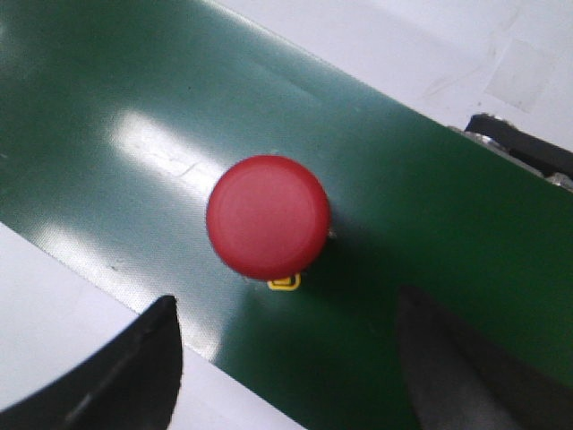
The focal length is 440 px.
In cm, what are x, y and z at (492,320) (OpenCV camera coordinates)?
(9.1, 5.0, 19.4)

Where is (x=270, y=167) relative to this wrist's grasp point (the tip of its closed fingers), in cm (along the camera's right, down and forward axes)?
(-0.6, -4.2, 0.5)

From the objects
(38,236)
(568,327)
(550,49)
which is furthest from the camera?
(550,49)

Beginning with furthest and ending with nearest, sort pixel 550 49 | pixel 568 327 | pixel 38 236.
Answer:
pixel 550 49 → pixel 38 236 → pixel 568 327

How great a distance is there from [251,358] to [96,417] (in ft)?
0.46

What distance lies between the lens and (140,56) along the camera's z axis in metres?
0.22

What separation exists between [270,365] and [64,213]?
0.400ft

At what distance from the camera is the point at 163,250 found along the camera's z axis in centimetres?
20.9

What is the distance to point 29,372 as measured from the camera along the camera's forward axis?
279 mm

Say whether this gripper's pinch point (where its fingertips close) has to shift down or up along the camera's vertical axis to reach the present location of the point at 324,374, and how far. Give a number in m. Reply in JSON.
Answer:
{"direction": "down", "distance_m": 0.044}

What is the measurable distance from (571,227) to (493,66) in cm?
12.7

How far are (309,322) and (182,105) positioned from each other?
0.393 ft

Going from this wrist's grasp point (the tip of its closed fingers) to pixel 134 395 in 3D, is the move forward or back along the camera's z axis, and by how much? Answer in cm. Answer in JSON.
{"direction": "back", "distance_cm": 3.4}

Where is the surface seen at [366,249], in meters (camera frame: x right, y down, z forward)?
(0.038, 0.020, 0.202)

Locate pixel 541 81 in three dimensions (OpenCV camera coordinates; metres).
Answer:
(0.159, -0.076, 0.275)

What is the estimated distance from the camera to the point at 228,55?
21.7 cm

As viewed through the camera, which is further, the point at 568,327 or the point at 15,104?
the point at 15,104

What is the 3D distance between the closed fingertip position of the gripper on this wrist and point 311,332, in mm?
88

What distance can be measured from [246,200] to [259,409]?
0.631 feet

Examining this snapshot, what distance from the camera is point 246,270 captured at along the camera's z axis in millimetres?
120

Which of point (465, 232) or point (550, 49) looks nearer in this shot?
point (465, 232)

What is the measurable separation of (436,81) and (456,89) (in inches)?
0.51

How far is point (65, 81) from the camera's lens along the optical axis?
22.2 centimetres

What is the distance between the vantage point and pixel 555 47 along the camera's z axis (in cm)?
27.7

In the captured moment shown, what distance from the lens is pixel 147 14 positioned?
223mm

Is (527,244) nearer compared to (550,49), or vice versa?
(527,244)

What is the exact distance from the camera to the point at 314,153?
0.683ft
